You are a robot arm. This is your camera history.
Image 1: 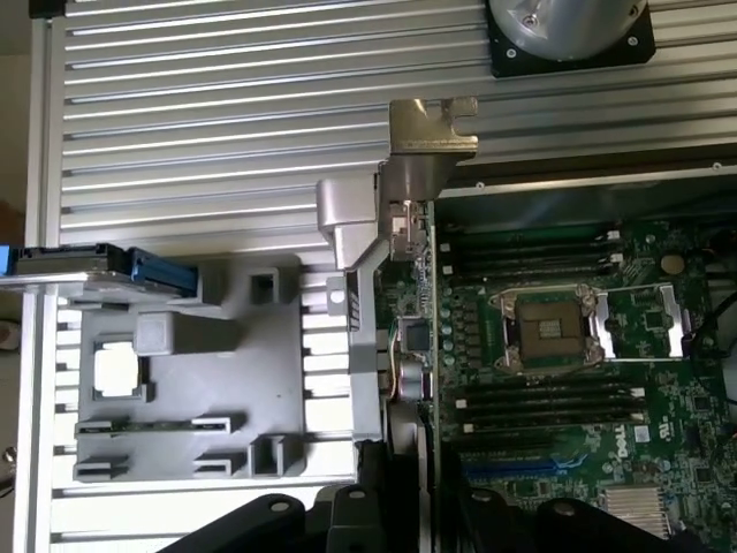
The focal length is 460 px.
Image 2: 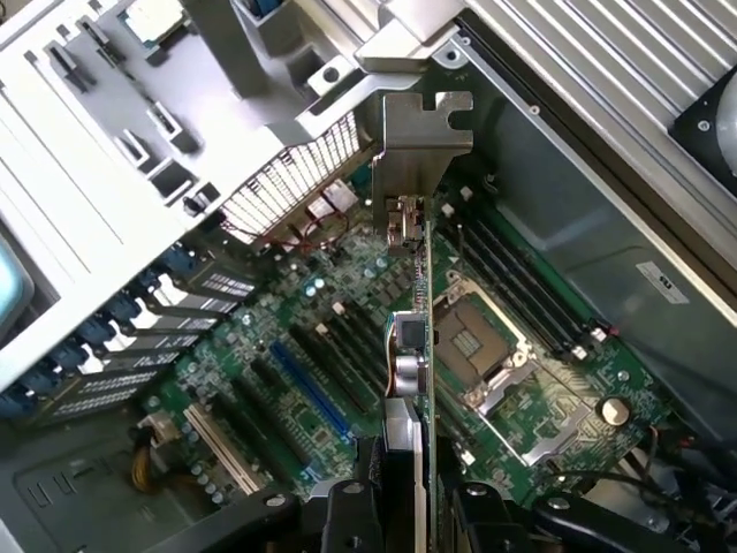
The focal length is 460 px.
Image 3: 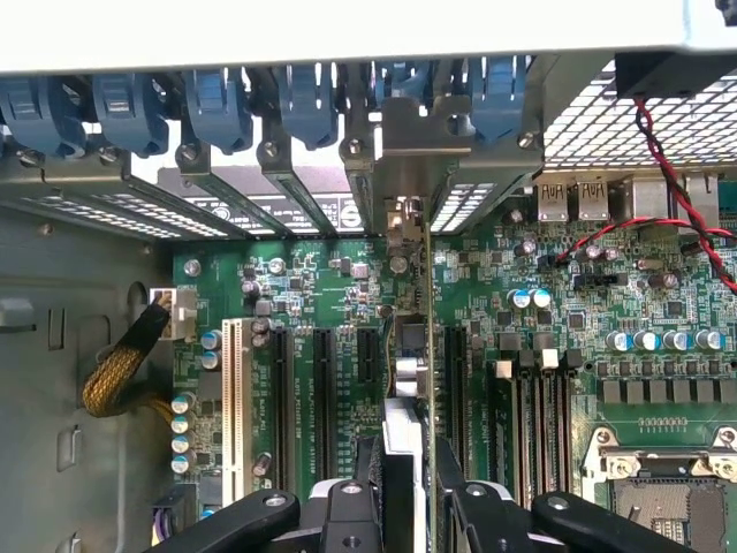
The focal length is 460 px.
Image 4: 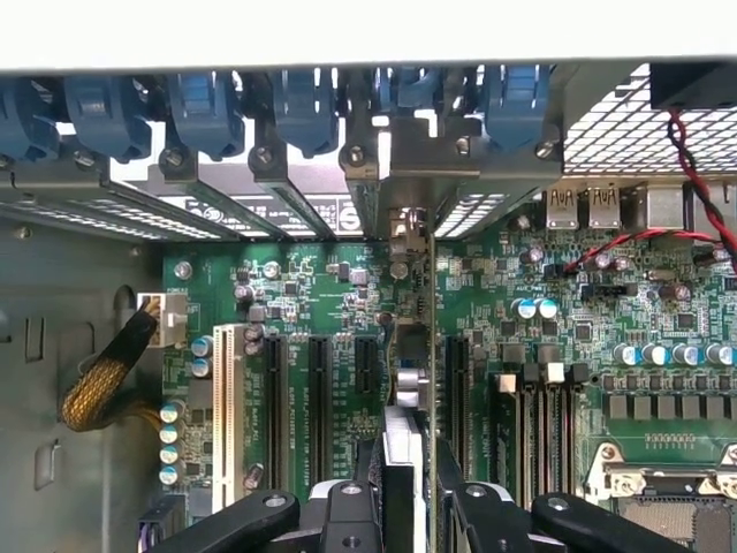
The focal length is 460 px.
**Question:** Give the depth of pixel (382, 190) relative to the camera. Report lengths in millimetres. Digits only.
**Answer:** 114

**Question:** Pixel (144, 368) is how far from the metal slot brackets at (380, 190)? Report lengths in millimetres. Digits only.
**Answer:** 148

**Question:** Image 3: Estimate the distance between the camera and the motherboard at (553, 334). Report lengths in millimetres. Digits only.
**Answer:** 212

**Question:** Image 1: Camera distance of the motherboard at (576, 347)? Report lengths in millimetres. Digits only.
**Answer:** 397

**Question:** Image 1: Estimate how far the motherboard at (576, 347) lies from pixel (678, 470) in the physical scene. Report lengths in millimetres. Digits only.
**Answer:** 131

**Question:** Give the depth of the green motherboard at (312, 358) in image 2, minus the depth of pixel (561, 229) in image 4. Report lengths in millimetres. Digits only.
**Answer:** 164

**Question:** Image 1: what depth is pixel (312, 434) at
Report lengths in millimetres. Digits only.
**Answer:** 425

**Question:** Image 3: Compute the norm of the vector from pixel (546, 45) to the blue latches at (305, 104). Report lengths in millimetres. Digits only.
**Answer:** 50

